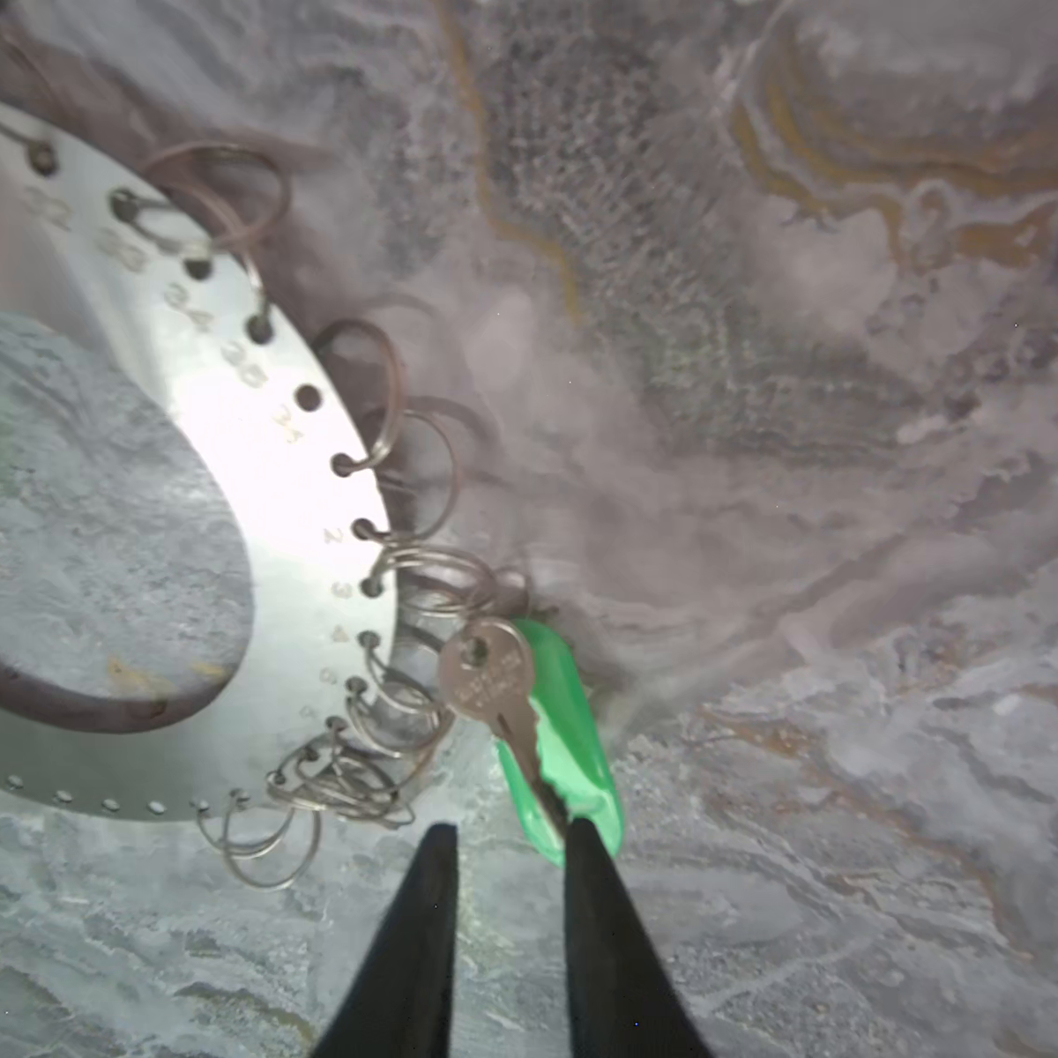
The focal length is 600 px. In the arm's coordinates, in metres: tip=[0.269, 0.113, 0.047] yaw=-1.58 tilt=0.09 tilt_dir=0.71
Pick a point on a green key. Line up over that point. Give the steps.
Green key: pixel (562, 724)
Going straight down, the gripper lands at: (505, 786)
Error right in the image ≈ 0.010 m
Error up in the image ≈ 0.009 m
Image right, in the arm's axes = (cos(yaw), sin(yaw)) = (cos(-1.58), sin(-1.58)) = (-0.009, -1.000)
Image up, in the arm's axes = (-sin(yaw), cos(yaw)) = (1.000, -0.009)
Move = error right × image right + error up × image up = 0.010 × (-0.009, -1.000) + 0.009 × (1.000, -0.009) = (0.009, -0.010) m
New position = tip + move = (0.269, 0.113) + (0.009, -0.010) = (0.278, 0.103) m
Distance to move = √(0.009² + (-0.010)²) = 0.013 m
Lined up before the move (within 0.02 m)? 0.013 < 0.02, so yes
